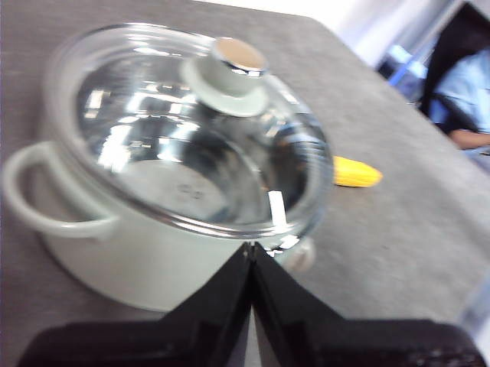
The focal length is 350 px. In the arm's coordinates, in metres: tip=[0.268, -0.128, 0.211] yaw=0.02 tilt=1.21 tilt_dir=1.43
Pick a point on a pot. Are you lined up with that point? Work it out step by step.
Pot: at (130, 261)
Spot straight below the gripper: below the picture
Gap right in the picture ≈ -0.042 m
Gap up in the picture ≈ 0.056 m
Picture right, in the arm's axes = (cos(yaw), sin(yaw)) = (cos(0.02), sin(0.02)) = (1.000, 0.020)
Picture up, in the arm's axes = (-sin(yaw), cos(yaw)) = (-0.020, 1.000)
Move = gap right × picture right + gap up × picture up = -0.042 × (1.000, 0.020) + 0.056 × (-0.020, 1.000) = (-0.043, 0.055) m
Goal = tip + move = (0.268, -0.128) + (-0.043, 0.055) = (0.225, -0.073) m
Length of the move = √((-0.043)² + 0.055²) = 0.070 m
Lined up (within 0.02 m)? 0.070 ≥ 0.02, so no
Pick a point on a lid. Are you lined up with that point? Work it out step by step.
Lid: at (183, 130)
Spot straight below the gripper: below the picture
Gap right in the picture ≈ -0.027 m
Gap up in the picture ≈ 0.241 m
Picture right, in the arm's axes = (cos(yaw), sin(yaw)) = (cos(0.02), sin(0.02)) = (1.000, 0.020)
Picture up, in the arm's axes = (-sin(yaw), cos(yaw)) = (-0.020, 1.000)
Move = gap right × picture right + gap up × picture up = -0.027 × (1.000, 0.020) + 0.241 × (-0.020, 1.000) = (-0.032, 0.240) m
Goal = tip + move = (0.268, -0.128) + (-0.032, 0.240) = (0.236, 0.112) m
Length of the move = √((-0.032)² + 0.240²) = 0.242 m
Lined up (within 0.02 m)? 0.242 ≥ 0.02, so no
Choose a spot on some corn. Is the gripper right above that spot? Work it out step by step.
Corn: at (354, 172)
Spot straight below the gripper: below the picture
Gap right in the picture ≈ 0.242 m
Gap up in the picture ≈ 0.323 m
Picture right, in the arm's axes = (cos(yaw), sin(yaw)) = (cos(0.02), sin(0.02)) = (1.000, 0.020)
Picture up, in the arm's axes = (-sin(yaw), cos(yaw)) = (-0.020, 1.000)
Move = gap right × picture right + gap up × picture up = 0.242 × (1.000, 0.020) + 0.323 × (-0.020, 1.000) = (0.236, 0.328) m
Goal = tip + move = (0.268, -0.128) + (0.236, 0.328) = (0.504, 0.200) m
Length of the move = √(0.236² + 0.328²) = 0.404 m
Lined up (within 0.02 m)? 0.404 ≥ 0.02, so no
